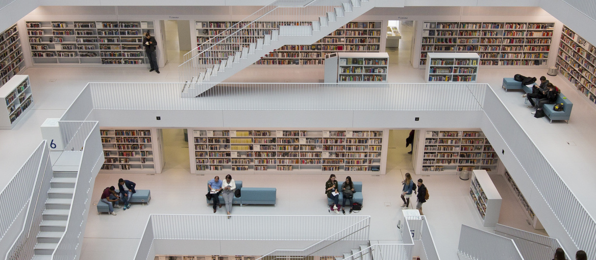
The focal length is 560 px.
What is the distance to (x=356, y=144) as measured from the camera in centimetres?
1523

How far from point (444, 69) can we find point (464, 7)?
2.19m

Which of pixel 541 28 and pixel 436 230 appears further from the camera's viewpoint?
pixel 541 28

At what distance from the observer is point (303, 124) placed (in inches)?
553

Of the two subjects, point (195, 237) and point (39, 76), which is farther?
point (39, 76)

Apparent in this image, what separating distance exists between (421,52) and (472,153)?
10.5 ft

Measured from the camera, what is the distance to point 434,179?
1538 centimetres

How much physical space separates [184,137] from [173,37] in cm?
343

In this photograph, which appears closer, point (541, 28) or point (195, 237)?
point (195, 237)

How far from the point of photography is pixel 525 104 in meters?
14.2

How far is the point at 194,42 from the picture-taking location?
16.0 m

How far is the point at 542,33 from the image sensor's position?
16154mm

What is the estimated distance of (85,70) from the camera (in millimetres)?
16242

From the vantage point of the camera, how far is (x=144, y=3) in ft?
46.8

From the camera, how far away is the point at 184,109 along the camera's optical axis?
45.1 feet

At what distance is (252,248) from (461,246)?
4.63 metres

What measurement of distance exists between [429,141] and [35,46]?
11.8 meters

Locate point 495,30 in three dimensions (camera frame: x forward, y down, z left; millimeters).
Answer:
(16150, -2899, -5677)

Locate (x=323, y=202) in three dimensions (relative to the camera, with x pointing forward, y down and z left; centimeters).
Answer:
(1445, 179, -62)

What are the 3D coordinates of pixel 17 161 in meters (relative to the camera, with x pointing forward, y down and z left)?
(11.56, 0.63, 5.82)

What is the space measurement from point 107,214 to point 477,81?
405 inches
